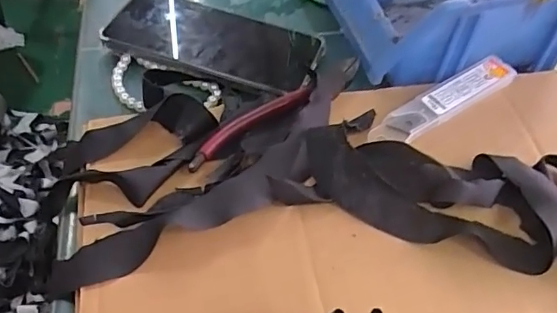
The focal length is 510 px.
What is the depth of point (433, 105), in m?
0.355
